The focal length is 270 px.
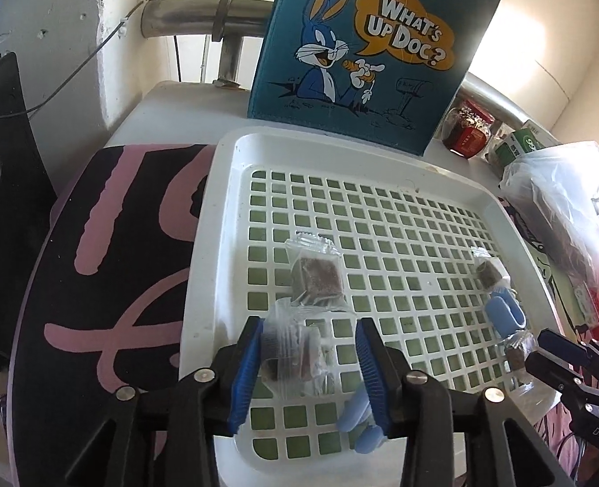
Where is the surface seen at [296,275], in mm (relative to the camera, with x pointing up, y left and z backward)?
(-17, 2, -147)

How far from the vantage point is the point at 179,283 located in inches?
5.90

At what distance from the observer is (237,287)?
14.7 centimetres

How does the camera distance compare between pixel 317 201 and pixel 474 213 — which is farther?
pixel 474 213

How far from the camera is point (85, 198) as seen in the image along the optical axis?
0.165m

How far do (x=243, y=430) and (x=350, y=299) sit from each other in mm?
98

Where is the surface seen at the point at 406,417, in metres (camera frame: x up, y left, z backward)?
(-0.049, -0.030, -0.061)

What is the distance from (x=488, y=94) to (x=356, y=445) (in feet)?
1.916

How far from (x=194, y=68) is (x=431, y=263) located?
2.353 feet

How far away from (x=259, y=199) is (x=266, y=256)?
5.0cm

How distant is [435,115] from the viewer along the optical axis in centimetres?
31.2

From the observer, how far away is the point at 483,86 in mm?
371

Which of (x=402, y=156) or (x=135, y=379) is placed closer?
(x=135, y=379)

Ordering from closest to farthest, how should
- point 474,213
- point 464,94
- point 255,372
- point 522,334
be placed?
point 255,372 → point 522,334 → point 474,213 → point 464,94

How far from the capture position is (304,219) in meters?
0.193

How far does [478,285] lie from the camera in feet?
0.659

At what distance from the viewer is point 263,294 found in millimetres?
149

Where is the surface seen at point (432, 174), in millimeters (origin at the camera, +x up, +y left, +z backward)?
(72, -136, -251)

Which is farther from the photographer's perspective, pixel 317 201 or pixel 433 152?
pixel 433 152

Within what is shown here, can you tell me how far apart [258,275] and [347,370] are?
0.073 metres

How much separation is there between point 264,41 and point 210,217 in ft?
0.721

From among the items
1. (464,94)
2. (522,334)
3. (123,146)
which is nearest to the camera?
(522,334)

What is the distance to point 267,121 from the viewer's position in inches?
11.88
